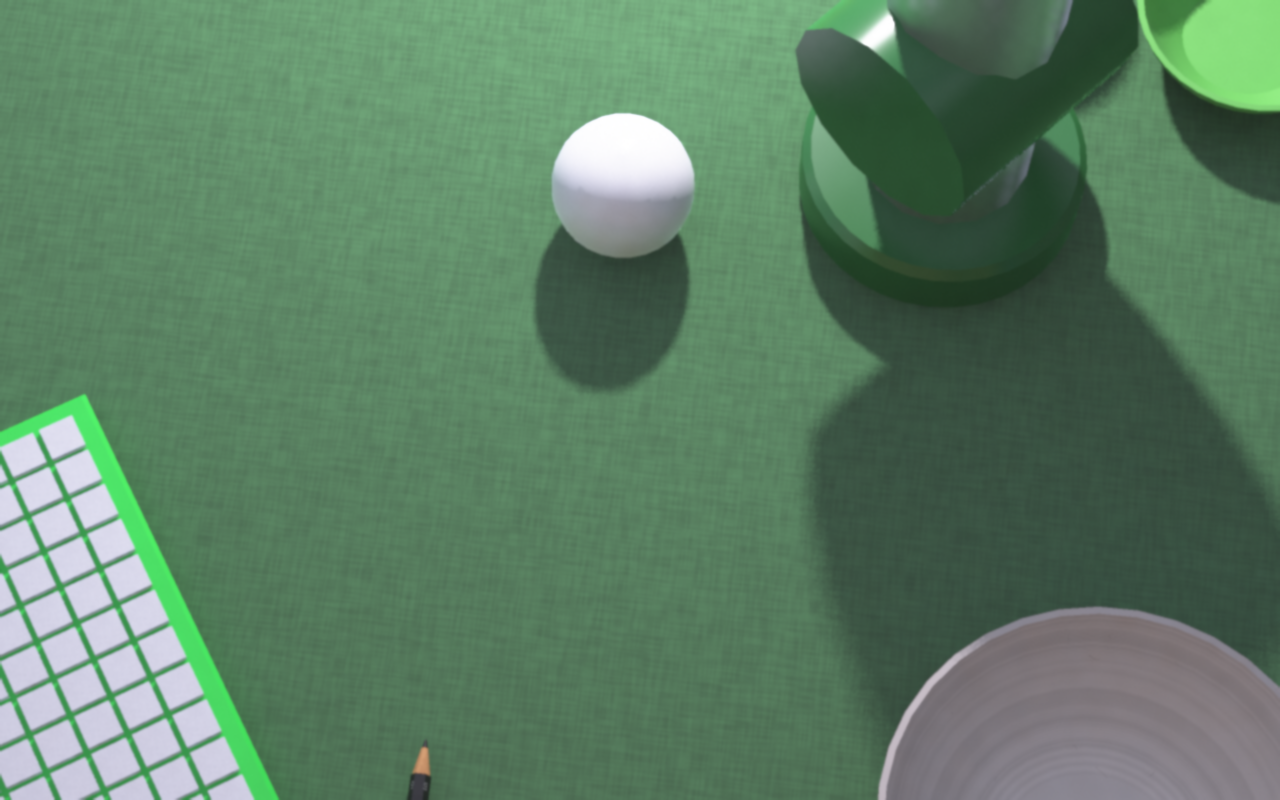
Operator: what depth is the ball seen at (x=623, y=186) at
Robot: 1.26 m
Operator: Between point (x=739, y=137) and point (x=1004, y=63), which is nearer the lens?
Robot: point (x=1004, y=63)
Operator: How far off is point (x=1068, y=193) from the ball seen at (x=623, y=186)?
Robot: 0.21 m
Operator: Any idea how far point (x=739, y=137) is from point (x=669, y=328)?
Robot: 0.11 m
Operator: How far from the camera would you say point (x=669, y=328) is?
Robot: 1.30 m
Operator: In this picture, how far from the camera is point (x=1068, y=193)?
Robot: 1.29 m
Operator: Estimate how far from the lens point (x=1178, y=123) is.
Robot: 1.35 m
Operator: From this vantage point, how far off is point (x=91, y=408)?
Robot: 1.27 m
